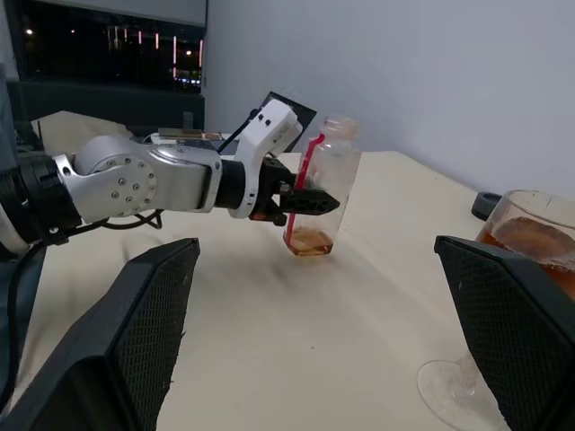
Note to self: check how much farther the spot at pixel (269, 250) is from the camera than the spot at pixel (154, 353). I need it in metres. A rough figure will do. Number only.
0.38
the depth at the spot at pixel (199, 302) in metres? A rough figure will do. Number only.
0.36
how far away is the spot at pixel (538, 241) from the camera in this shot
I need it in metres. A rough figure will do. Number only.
0.21
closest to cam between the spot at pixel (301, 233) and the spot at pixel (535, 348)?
spot at pixel (535, 348)
